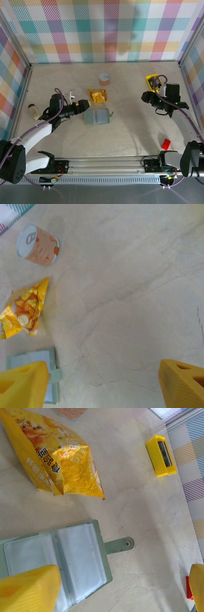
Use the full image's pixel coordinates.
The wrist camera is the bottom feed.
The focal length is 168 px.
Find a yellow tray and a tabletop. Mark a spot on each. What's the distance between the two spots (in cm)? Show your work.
Yellow tray: pixel (153, 449), depth ≈ 51.4 cm
Tabletop: pixel (151, 513), depth ≈ 44.3 cm
Gap across the image ≈ 20.0 cm
Depth gap = 51.4 − 44.3 = 7.1 cm
Distance = √(gap across the image² + depth gap²) = √(20.0² + 7.1²) = 21.2 cm
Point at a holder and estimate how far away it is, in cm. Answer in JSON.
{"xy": [53, 557], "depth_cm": 20.2}
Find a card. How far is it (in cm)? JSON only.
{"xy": [165, 454], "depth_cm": 53.8}
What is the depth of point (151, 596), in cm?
35.0
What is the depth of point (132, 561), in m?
0.333
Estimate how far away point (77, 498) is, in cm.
26.6
